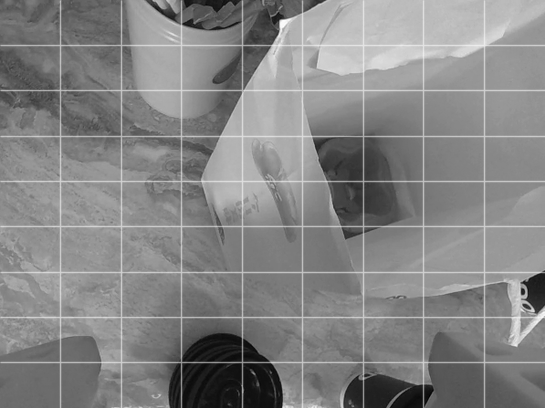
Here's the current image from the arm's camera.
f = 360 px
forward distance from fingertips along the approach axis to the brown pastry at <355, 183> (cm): 32.1
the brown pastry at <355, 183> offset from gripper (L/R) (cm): 10.7 right
